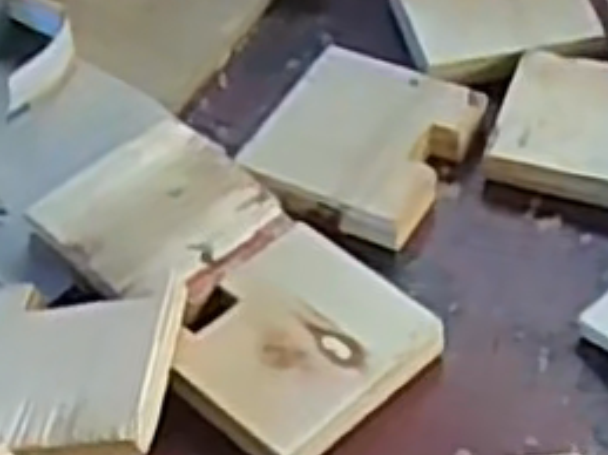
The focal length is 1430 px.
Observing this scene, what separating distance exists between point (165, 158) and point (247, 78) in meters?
0.090

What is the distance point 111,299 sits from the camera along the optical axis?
1.935 ft

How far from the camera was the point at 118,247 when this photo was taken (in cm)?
60.9

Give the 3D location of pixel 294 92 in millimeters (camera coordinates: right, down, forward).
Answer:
(-4, -64, 684)

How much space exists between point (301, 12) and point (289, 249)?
0.593ft

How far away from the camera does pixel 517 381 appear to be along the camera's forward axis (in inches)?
22.82

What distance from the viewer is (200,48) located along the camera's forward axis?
0.722m

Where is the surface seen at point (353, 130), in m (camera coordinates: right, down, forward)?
(0.023, -0.044, 0.649)

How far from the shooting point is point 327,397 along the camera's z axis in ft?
1.820

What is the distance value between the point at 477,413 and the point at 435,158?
139mm

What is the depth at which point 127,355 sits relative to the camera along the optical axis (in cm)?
55.4

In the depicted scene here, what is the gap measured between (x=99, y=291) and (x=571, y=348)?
19.8cm

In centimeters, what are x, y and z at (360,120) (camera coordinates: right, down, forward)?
(2.6, -4.9, 65.3)

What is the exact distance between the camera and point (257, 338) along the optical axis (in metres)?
0.578

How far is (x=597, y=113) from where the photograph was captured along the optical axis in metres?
0.649

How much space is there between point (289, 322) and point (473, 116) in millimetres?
146

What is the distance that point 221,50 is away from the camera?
2.374ft
